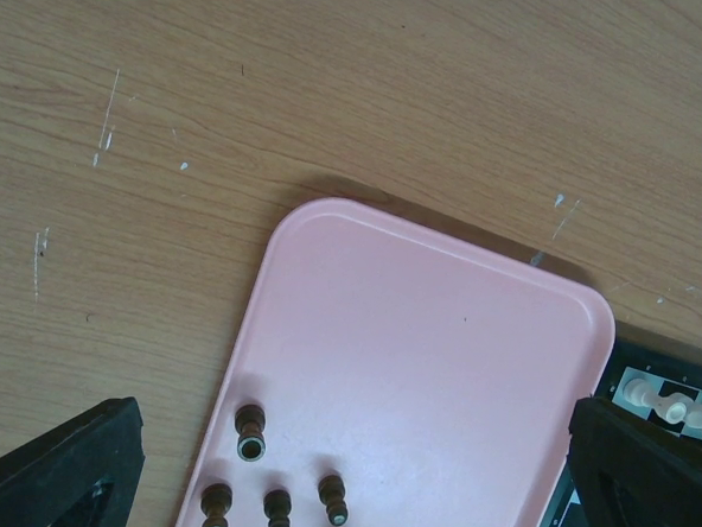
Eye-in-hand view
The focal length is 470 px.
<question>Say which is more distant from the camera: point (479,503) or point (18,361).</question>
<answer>point (479,503)</answer>
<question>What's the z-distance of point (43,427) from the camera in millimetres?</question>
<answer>234 millimeters</answer>
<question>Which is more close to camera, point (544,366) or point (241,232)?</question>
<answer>point (241,232)</answer>
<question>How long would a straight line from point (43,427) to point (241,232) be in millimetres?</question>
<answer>141 millimeters</answer>
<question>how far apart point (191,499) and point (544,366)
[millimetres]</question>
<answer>223 millimeters</answer>
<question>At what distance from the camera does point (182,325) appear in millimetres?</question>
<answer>241 millimeters</answer>
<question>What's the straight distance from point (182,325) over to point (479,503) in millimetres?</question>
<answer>219 millimeters</answer>
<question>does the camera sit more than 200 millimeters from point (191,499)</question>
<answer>yep</answer>
